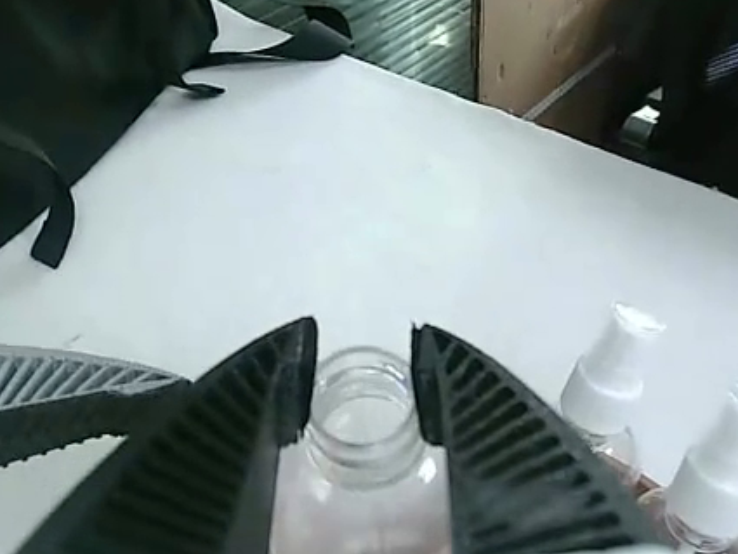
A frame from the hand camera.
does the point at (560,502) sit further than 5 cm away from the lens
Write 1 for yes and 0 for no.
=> 1
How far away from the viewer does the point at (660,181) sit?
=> Approximately 54.5 cm.
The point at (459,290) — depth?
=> I'd say 47.2 cm.
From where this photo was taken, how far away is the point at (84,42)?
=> The point at (84,42) sits about 58.2 cm away.
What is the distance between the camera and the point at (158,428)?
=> Around 10.7 cm.
